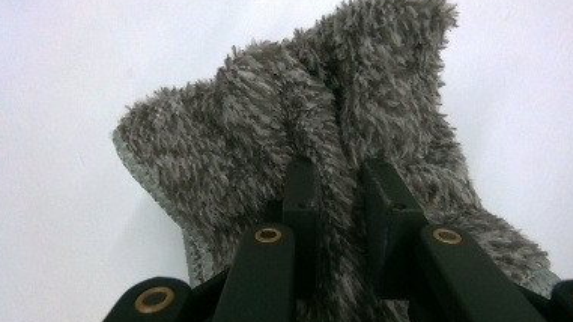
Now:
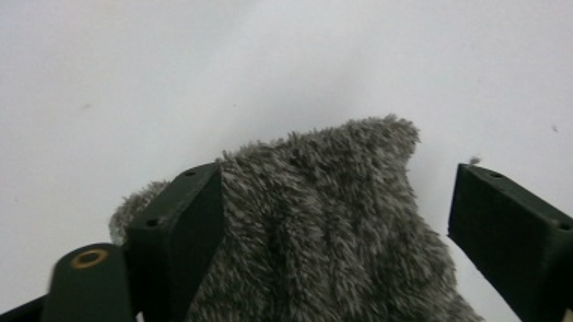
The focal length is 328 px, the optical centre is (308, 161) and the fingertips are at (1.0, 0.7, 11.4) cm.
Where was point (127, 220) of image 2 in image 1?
[197, 166]
